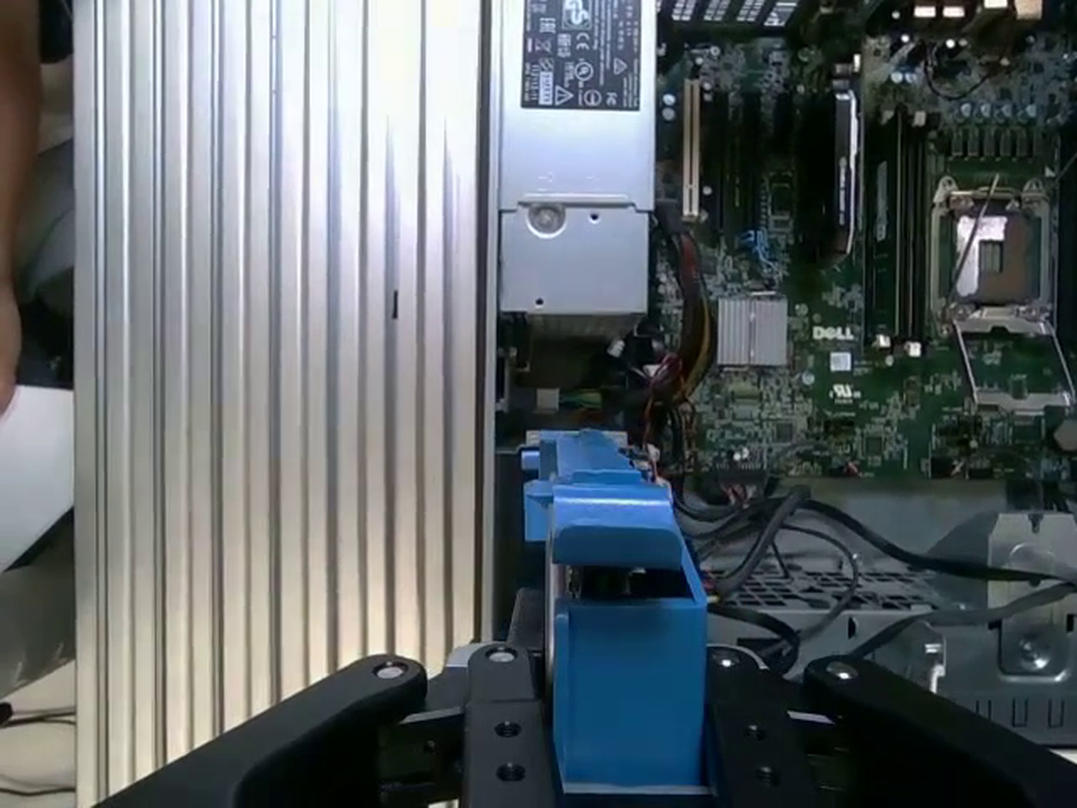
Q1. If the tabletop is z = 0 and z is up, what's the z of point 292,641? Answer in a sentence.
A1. Measured up from the tabletop, point 292,641 is at 0.000 meters.

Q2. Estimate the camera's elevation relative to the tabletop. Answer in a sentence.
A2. The camera is 0.447 meters above the tabletop.

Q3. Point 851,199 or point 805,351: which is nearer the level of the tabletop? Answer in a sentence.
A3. The one that's lower is point 805,351.

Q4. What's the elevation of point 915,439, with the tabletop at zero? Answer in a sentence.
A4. Point 915,439 is 0.023 meters above the tabletop.

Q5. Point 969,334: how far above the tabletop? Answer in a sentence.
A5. Point 969,334 is 0.026 meters above the tabletop.

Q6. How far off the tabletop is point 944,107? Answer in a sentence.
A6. Point 944,107 is 0.033 meters above the tabletop.

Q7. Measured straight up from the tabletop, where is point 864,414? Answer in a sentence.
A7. Measured up from the tabletop, point 864,414 is at 0.023 meters.

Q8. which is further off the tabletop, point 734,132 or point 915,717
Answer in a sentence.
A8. Of point 734,132 and point 915,717, point 915,717 is higher.

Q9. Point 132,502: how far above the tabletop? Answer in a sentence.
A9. Point 132,502 is 0.000 meters above the tabletop.

